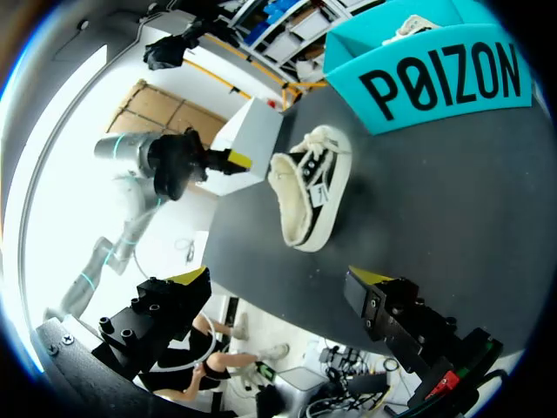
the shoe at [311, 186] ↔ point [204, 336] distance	1.37 m.
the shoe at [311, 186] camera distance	0.28 m.
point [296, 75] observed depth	2.19 m.
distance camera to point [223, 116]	1.79 m.
